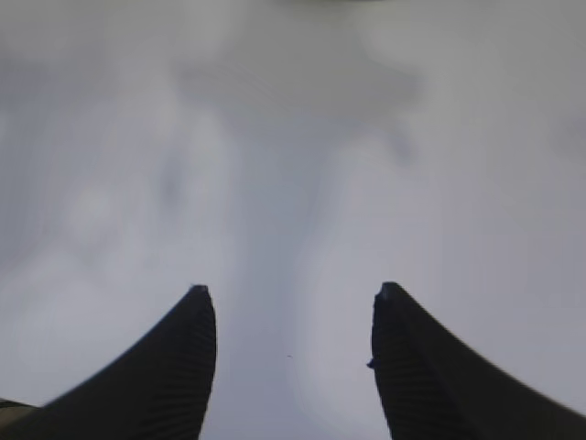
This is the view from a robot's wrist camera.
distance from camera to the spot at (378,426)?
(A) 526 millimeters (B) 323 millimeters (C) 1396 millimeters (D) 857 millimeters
B
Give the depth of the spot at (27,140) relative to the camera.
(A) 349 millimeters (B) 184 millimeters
A
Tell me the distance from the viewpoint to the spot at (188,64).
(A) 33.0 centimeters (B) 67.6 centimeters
A
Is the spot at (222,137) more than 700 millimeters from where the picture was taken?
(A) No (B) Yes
A
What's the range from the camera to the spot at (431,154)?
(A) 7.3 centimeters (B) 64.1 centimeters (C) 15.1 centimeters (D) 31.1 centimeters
D
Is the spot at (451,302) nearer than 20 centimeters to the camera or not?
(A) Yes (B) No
B
